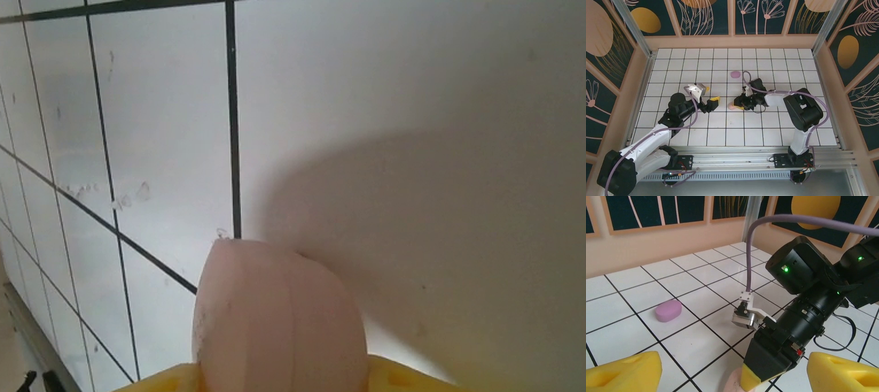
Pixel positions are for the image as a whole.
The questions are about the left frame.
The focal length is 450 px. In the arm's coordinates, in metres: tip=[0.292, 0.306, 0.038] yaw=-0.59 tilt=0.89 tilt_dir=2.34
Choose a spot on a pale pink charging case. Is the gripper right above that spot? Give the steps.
Pale pink charging case: at (280, 369)
Spot straight below the gripper: (279, 385)
Error right in the picture ~ 0.008 m
Error up in the picture ~ 0.011 m
Picture right, in the arm's axes = (cos(yaw), sin(yaw)) = (cos(-0.59), sin(-0.59)) = (0.831, -0.556)
Picture up, in the arm's axes = (-sin(yaw), cos(yaw)) = (0.556, 0.831)
Move = error right * picture right + error up * picture up = 0.008 * (0.831, -0.556) + 0.011 * (0.556, 0.831) = (0.013, 0.005) m
Target = tip + move = (0.292, 0.306) + (0.013, 0.005) = (0.305, 0.311) m
Length of the move = sqrt(0.013**2 + 0.005**2) = 0.014 m
Lined up (within 0.02 m)? 0.014 < 0.02, so yes
